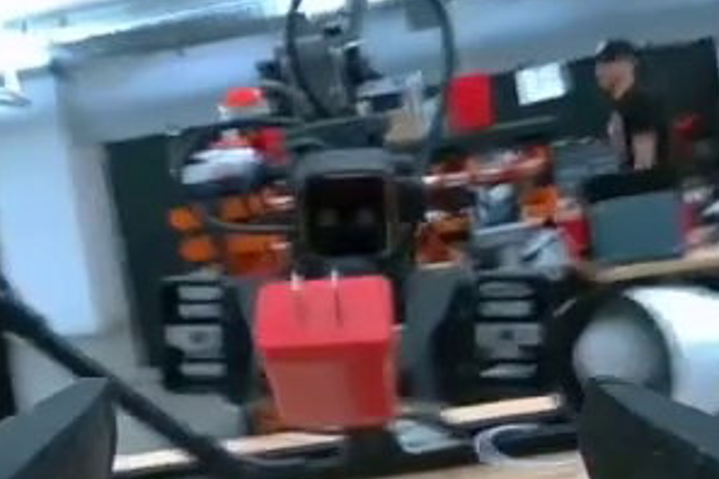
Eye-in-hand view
Operator: Would a 2 centimetres slot accommodate the red block at pixel x=323, y=318 widthwise? Answer yes or no.
Robot: no
Operator: Give me the depth of the red block at pixel x=323, y=318. Use a full sentence.
Robot: The estimated depth of the red block at pixel x=323, y=318 from the camera is 25 centimetres.
